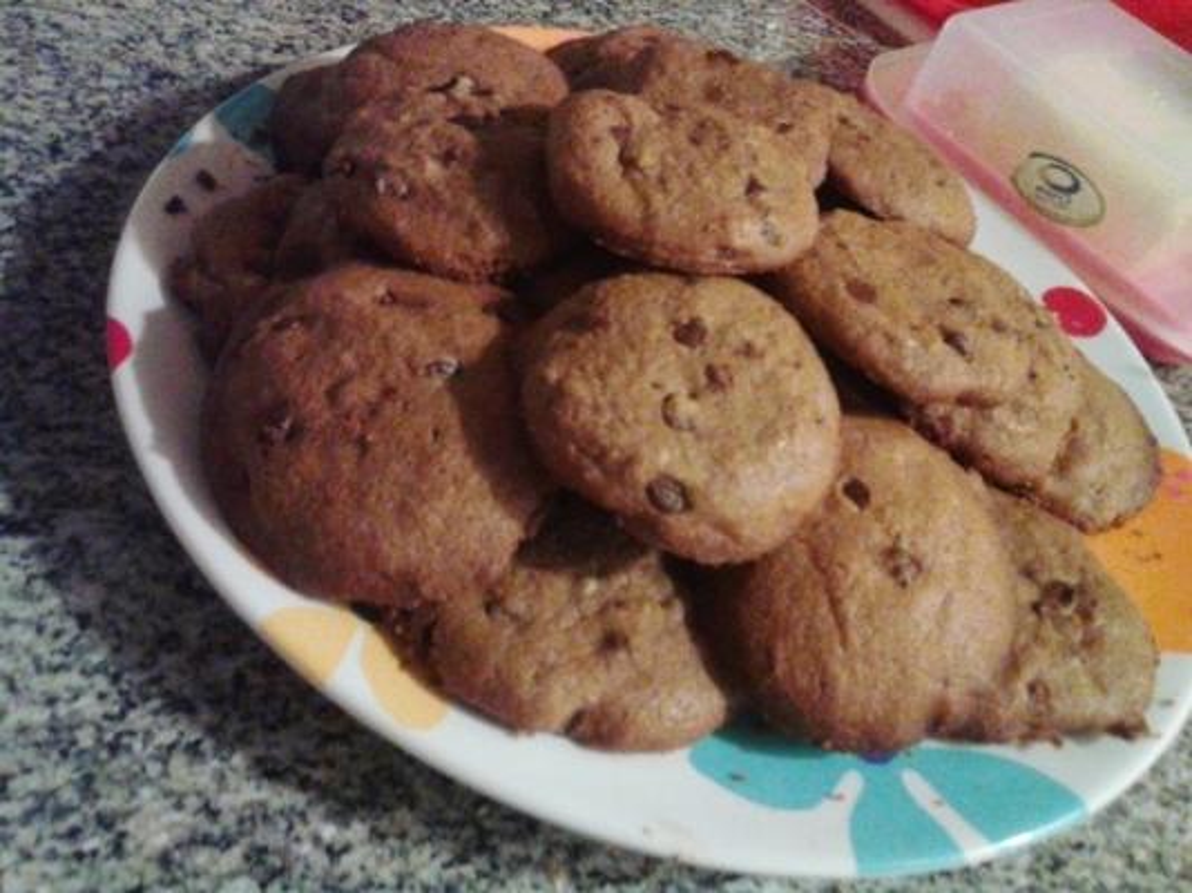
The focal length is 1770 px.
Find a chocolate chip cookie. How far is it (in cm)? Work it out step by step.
Location: (371, 438)
Edge pixels: (282, 295), (469, 590)
Size in pixels = √((469 - 282)² + (590 - 295)²) = 349 px
Physical size ≈ 7.7 cm
Depth = focal length · physical size / size in pixels = 1770 · 7.7 / 349 = 39.1 cm
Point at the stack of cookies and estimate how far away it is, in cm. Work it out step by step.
Location: (661, 405)
Edge pixels: (213, 210), (1150, 639)
Size in pixels = √((1150 - 213)² + (639 - 210)²) = 1031 px
Physical size ≈ 23.4 cm
Depth = focal length · physical size / size in pixels = 1770 · 23.4 / 1031 = 40.2 cm
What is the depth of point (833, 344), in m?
0.414
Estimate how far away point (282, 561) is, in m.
0.379
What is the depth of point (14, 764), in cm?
37.4
